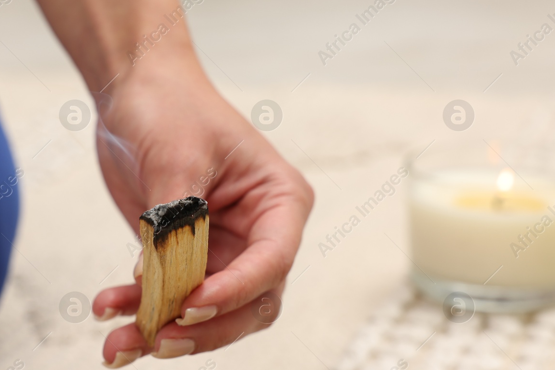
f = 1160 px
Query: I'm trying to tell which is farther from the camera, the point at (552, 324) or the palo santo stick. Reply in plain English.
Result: The point at (552, 324) is the more distant one.
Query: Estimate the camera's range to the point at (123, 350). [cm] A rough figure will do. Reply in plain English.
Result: Roughly 44 centimeters from the viewpoint.
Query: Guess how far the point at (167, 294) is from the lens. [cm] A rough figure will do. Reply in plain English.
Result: The point at (167, 294) sits about 41 centimeters away.
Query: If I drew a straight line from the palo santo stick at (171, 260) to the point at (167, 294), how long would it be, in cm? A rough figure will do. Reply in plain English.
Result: They're about 2 centimeters apart.
